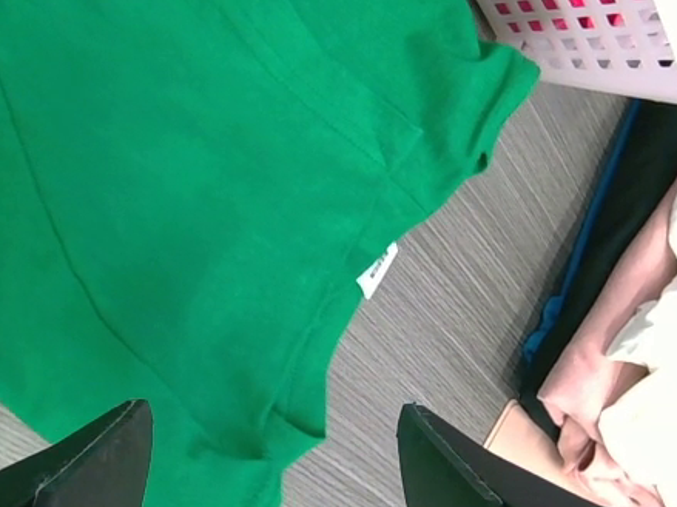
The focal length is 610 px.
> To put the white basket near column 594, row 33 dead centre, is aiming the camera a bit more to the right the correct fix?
yes
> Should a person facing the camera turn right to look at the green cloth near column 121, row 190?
yes
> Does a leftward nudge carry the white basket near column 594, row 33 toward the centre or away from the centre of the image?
toward the centre
